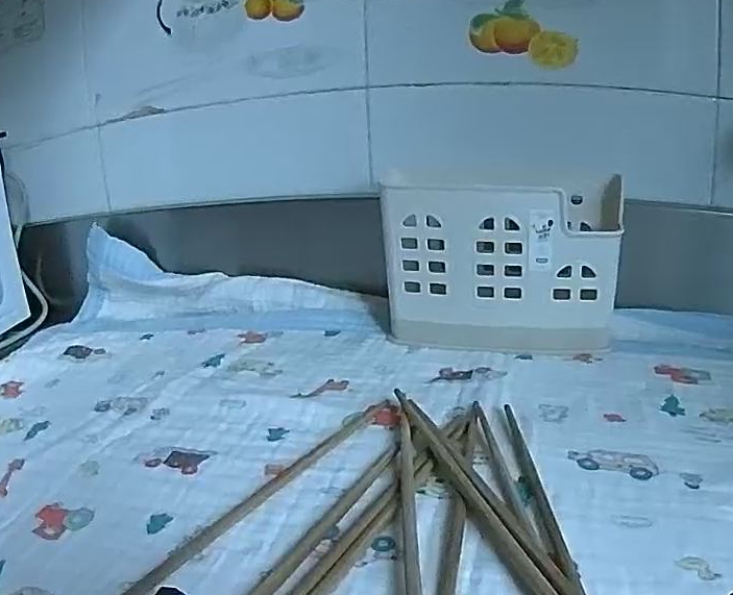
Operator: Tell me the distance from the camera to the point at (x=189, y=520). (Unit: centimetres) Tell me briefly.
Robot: Maybe 34.4 cm.
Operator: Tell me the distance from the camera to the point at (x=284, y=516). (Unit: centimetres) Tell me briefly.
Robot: Maybe 34.4 cm.
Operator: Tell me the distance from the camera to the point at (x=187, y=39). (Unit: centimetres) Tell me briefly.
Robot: Maybe 63.8 cm.
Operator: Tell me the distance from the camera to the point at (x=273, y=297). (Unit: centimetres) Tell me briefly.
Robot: Maybe 64.0 cm.
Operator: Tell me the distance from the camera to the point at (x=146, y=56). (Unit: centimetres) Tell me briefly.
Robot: Maybe 65.7 cm.
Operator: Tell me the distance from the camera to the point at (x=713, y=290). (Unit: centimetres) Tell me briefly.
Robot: Maybe 54.3 cm.
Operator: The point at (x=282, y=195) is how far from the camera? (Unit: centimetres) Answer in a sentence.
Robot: It's about 66.6 cm away.
